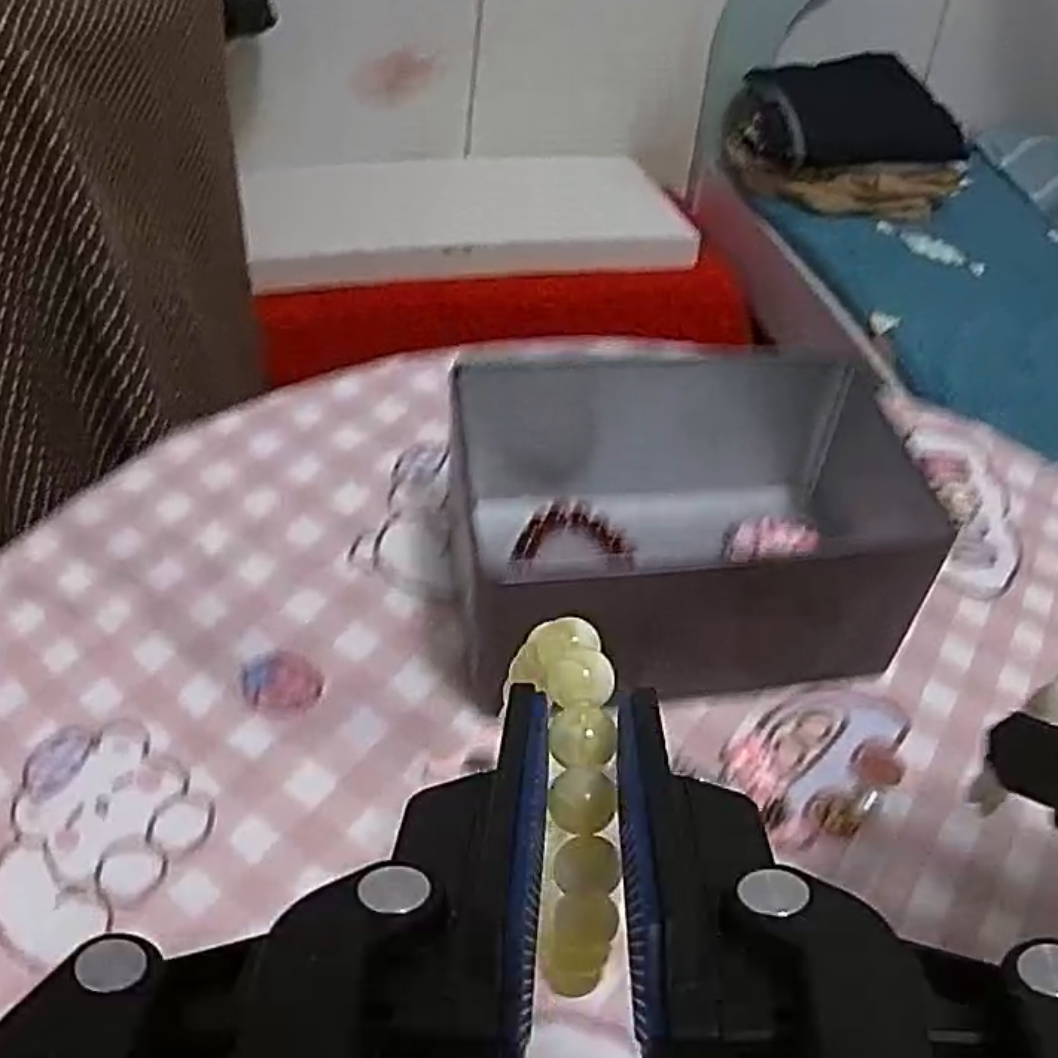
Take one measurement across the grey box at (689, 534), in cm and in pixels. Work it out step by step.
True size: about 11.5 cm
Endpoints: (683, 355), (695, 697)
Size in pixels = sqrt((695 - 683)^2 + (697 - 355)^2) = 342 px
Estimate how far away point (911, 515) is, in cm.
28.1
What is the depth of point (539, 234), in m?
1.175
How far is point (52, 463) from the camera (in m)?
0.611
